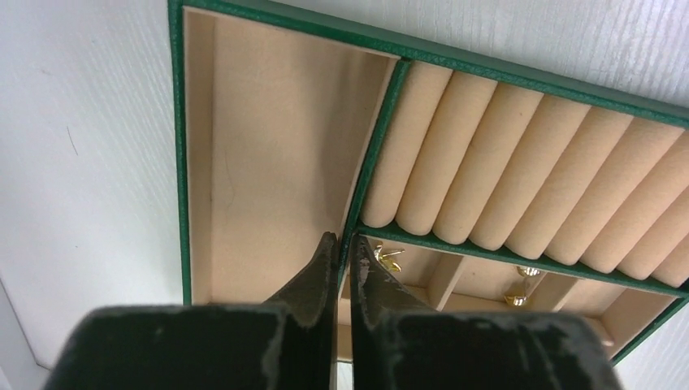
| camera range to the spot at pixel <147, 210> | 6 inches |
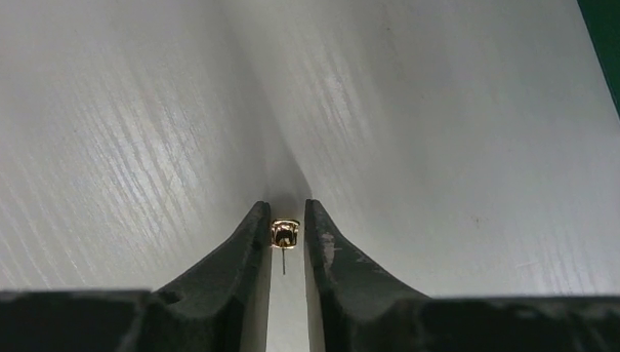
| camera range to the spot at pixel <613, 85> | 6 inches |
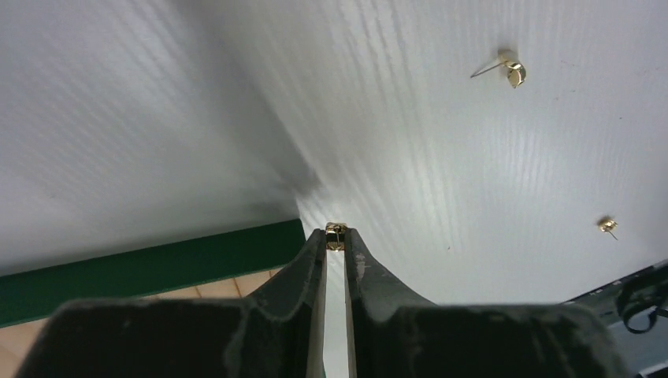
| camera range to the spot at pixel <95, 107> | 4 inches |
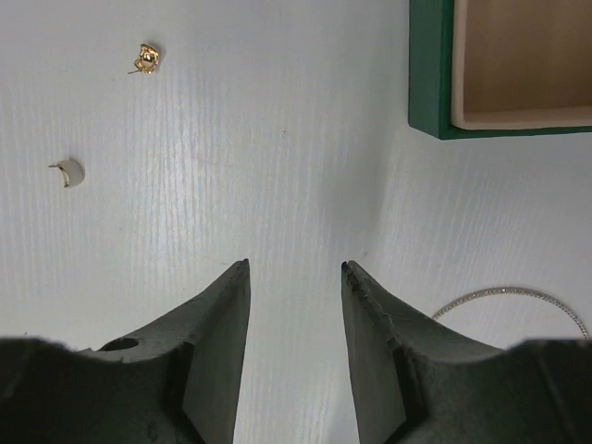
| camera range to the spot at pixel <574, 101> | 7 inches |
